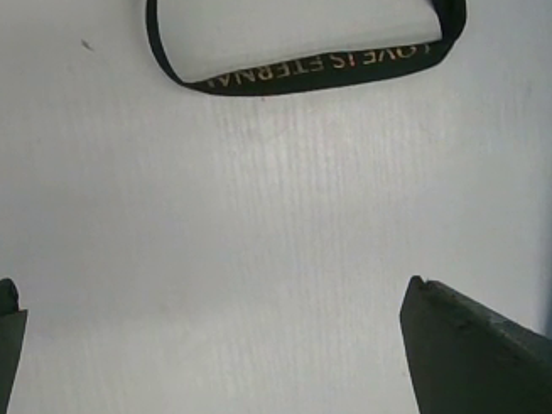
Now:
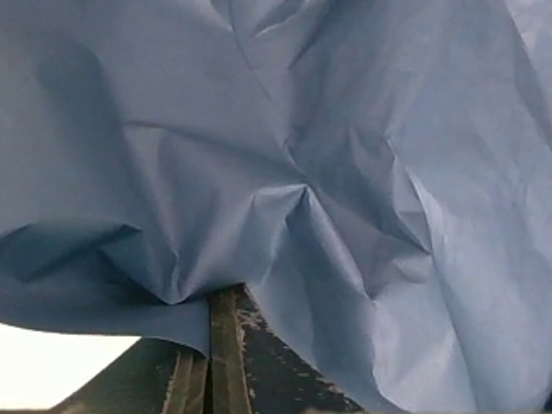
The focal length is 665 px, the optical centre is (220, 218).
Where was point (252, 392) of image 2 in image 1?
on the gripper
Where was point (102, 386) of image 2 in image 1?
on the gripper
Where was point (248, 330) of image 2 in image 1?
on the gripper
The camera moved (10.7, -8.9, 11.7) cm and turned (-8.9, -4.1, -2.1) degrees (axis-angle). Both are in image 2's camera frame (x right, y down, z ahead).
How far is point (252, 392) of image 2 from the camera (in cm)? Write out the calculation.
Match in image 1: it moves with the camera, so can't triangulate
Depth by eye ≈ 8.3 cm
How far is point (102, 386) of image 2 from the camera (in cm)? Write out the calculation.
Match in image 1: it moves with the camera, so can't triangulate
Depth by eye ≈ 8.6 cm
